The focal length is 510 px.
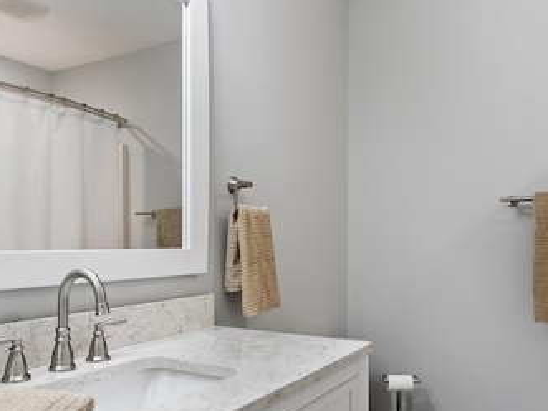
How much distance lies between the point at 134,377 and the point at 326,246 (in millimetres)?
1368

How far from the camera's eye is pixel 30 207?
3.66ft

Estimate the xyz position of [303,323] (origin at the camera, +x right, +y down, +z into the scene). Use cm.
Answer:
(13, 50, 214)

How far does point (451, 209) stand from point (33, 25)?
1848 mm

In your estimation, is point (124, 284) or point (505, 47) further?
point (505, 47)

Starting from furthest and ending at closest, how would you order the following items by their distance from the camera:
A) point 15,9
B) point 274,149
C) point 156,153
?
point 274,149 → point 156,153 → point 15,9

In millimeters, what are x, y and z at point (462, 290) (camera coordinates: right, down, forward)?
(864, 390, 2295)

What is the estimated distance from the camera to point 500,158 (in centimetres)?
225

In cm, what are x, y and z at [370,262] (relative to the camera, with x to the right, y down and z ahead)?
(48, 29, 253)

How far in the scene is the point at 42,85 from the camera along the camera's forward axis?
3.85 ft

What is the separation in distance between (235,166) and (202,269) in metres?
0.39

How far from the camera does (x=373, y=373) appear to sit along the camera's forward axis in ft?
8.11

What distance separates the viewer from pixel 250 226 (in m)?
1.64

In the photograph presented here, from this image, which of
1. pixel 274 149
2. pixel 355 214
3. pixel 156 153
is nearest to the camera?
pixel 156 153

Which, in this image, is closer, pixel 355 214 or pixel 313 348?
pixel 313 348

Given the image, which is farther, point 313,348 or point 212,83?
point 212,83

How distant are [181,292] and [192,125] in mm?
501

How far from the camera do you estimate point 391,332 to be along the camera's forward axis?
244 cm

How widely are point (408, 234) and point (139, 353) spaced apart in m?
1.58

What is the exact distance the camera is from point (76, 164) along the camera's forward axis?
1.23m

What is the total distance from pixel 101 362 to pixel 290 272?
1.06 meters

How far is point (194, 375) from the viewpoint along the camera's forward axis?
45.2 inches

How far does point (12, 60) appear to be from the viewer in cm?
112
